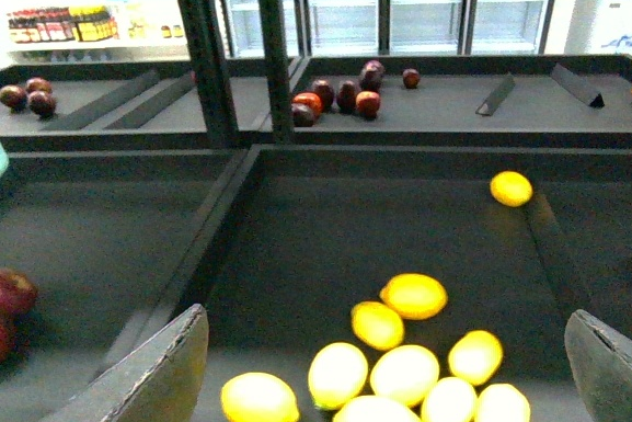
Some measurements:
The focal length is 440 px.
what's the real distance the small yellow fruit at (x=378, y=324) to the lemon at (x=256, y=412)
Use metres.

0.189 metres

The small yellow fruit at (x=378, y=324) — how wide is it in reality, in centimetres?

6.9 centimetres

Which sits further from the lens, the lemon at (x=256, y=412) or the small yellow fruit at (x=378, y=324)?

the small yellow fruit

